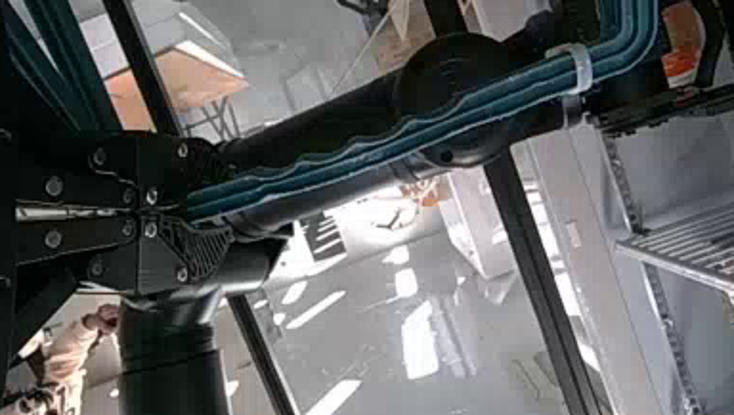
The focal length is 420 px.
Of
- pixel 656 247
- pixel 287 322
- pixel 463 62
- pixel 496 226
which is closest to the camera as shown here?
pixel 463 62

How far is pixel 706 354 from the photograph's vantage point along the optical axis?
556 millimetres

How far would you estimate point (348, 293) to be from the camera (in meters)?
0.704

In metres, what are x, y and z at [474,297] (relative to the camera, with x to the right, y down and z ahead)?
(0.171, 0.143, 0.659)

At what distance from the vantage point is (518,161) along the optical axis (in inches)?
22.16

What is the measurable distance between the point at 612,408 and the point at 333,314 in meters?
0.441

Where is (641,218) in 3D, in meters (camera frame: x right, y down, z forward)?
(0.361, 0.015, 0.546)

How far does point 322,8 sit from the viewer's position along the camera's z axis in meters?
0.650

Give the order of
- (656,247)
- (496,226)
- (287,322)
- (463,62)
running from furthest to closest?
(287,322), (496,226), (656,247), (463,62)

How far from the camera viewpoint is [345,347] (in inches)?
28.33

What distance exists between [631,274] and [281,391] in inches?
23.84

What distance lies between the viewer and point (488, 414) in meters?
0.680

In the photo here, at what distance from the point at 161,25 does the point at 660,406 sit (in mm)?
972

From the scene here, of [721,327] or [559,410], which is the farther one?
[559,410]

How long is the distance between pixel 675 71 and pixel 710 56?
0.698 feet

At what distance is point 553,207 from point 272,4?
0.529m

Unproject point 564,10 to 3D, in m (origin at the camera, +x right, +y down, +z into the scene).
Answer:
(0.110, -0.110, 0.232)

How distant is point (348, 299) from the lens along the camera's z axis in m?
0.706

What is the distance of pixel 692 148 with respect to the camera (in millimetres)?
532

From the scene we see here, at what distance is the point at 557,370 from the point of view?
58.5 centimetres

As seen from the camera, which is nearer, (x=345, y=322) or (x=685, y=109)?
(x=685, y=109)

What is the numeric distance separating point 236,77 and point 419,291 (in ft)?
1.547
